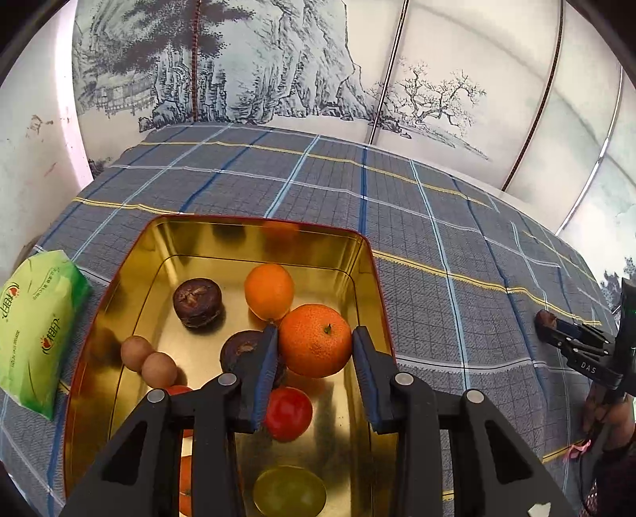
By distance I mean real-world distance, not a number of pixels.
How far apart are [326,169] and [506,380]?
0.365 m

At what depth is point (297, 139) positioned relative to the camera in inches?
17.22

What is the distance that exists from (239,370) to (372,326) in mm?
95

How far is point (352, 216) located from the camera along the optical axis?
281mm

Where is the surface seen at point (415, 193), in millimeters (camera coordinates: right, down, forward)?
(158, -123, 357)

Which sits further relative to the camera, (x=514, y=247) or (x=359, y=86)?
(x=359, y=86)

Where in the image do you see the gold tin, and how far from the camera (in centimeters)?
[361, 254], 18.0 centimeters

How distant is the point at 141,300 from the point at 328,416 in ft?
0.534

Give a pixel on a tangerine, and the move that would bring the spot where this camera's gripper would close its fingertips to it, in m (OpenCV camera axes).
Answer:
(314, 339), offset (-0.001, -0.005, -0.029)

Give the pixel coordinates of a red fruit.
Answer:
(287, 414)

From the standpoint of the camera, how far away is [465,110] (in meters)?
0.477

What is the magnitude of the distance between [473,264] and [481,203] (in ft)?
0.744

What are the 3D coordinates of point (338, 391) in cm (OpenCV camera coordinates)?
(1.5, 8.2, 15.0)

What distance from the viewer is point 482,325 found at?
0.665 ft

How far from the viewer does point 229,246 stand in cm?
19.3

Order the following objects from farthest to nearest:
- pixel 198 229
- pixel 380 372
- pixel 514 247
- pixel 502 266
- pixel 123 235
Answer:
1. pixel 514 247
2. pixel 502 266
3. pixel 123 235
4. pixel 198 229
5. pixel 380 372

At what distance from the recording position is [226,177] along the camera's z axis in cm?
30.4

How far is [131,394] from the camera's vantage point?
0.116 m

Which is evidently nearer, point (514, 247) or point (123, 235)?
point (123, 235)

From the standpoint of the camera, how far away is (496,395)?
0.152 metres

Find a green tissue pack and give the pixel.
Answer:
(33,322)
